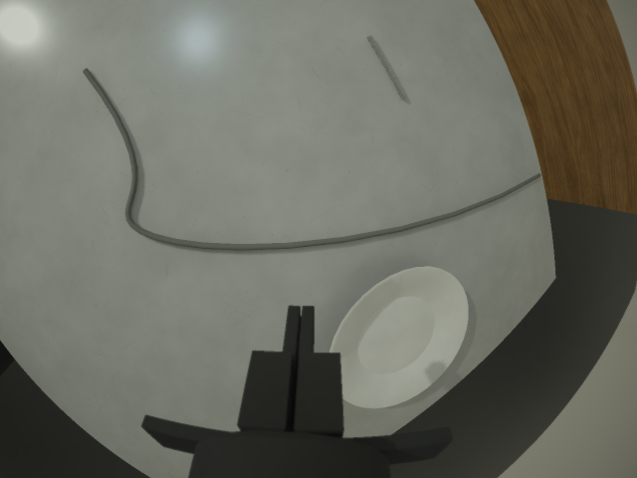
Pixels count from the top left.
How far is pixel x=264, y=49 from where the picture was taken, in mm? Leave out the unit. 205
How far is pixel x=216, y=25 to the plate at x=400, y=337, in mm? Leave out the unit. 355
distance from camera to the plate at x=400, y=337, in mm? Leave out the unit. 300
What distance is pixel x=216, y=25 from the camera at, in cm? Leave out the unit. 18.8
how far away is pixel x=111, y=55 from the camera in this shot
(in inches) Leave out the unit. 6.5
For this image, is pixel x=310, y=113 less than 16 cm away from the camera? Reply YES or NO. NO
